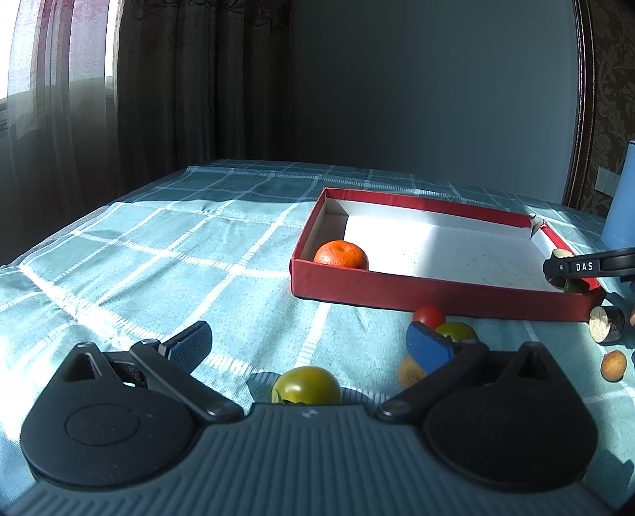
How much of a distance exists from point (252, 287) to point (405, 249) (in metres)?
0.169

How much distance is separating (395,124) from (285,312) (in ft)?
3.691

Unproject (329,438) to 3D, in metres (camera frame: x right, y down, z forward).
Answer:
(0.004, 0.038, 0.052)

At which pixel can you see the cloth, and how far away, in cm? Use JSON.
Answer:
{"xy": [159, 270], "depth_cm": 25.7}

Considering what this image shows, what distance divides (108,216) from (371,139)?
107.8 cm

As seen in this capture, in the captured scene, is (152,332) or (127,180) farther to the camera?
(127,180)

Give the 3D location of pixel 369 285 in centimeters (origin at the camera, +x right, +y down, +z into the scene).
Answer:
(4.4, 2.5, 21.3)

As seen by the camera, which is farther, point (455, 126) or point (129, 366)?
point (455, 126)

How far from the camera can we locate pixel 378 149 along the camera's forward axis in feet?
3.905

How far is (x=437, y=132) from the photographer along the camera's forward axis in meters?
1.043

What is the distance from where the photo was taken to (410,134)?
1098 millimetres

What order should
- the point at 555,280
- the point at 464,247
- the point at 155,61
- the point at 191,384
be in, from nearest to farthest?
the point at 191,384
the point at 555,280
the point at 464,247
the point at 155,61

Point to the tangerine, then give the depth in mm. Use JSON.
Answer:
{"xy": [341, 255], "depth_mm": 230}

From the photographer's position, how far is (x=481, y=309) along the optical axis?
20.5 centimetres

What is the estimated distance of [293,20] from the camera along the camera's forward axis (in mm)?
1072

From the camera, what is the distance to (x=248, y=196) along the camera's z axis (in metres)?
0.444

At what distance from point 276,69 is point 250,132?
0.335 m

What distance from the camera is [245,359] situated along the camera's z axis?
0.568 feet

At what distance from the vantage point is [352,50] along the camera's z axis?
1.045m
